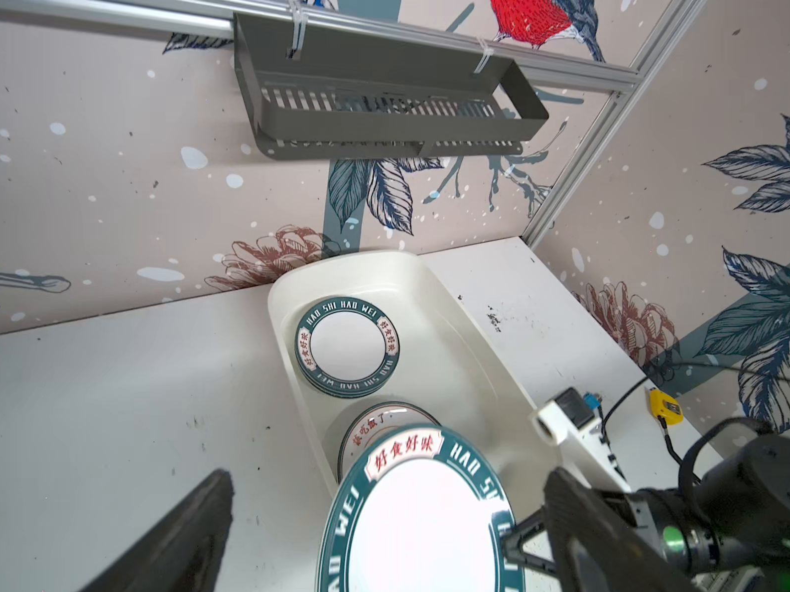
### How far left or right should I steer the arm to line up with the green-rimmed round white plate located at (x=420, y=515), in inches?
1.0 inches to the right

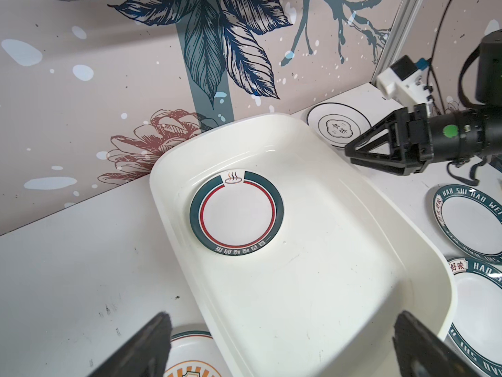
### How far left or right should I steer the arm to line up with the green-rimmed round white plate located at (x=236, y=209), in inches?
3.4 inches to the left

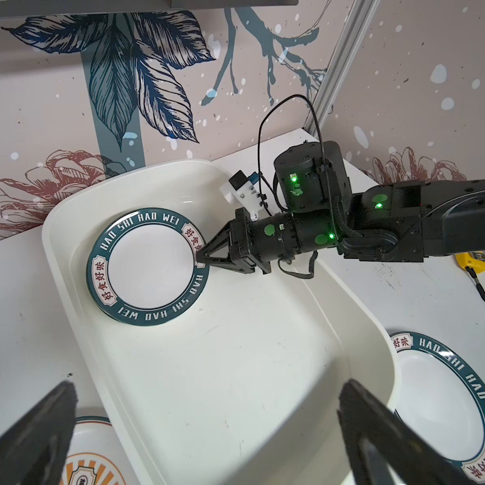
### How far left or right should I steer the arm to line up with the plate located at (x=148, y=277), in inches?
3.6 inches to the left

